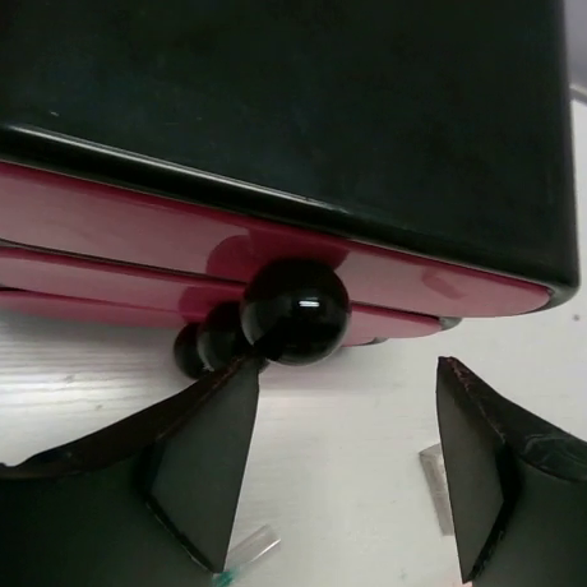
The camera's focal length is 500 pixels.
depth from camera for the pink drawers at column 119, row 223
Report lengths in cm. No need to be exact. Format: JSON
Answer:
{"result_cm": 12}
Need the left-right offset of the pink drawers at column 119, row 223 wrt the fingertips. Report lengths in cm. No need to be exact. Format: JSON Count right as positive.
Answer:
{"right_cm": -5}
